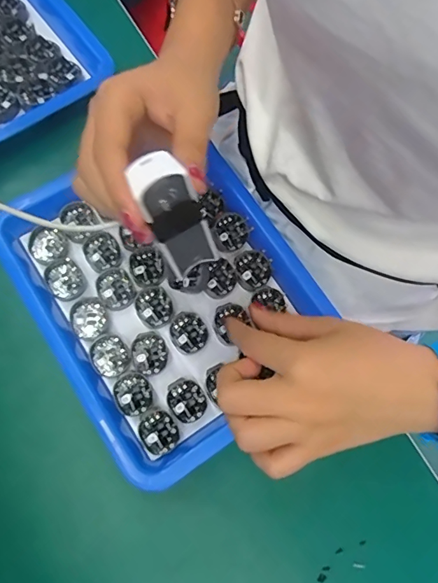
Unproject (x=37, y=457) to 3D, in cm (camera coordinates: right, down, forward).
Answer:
(-12.1, 11.1, 30.9)

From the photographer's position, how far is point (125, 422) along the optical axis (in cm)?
30.9

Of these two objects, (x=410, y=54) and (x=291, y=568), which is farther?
(x=291, y=568)

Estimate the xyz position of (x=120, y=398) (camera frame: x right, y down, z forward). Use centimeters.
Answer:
(-6.5, 7.0, 30.5)

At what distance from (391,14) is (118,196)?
5.41 inches

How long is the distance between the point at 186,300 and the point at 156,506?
0.139 m

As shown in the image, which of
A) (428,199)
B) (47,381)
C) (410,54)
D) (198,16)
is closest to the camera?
(410,54)

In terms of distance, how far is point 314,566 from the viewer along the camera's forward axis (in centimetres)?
30.1

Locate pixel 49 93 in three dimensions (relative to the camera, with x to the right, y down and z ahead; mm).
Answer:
(-135, -158, 365)

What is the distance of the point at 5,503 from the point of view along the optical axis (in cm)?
29.5

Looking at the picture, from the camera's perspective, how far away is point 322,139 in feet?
0.848

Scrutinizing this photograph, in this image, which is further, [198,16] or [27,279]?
[27,279]

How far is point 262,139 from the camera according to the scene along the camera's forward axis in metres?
0.317

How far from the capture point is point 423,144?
0.196 metres

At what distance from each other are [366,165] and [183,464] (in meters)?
0.205

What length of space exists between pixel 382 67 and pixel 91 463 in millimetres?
286

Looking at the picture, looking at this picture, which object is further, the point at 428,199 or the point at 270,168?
the point at 270,168

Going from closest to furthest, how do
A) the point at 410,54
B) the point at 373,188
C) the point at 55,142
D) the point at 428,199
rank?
1. the point at 410,54
2. the point at 428,199
3. the point at 373,188
4. the point at 55,142

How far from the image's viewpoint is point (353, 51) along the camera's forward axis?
0.194 m

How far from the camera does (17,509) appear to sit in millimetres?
296

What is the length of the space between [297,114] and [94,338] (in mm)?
197

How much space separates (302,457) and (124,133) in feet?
0.663

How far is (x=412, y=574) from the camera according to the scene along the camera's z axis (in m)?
0.304
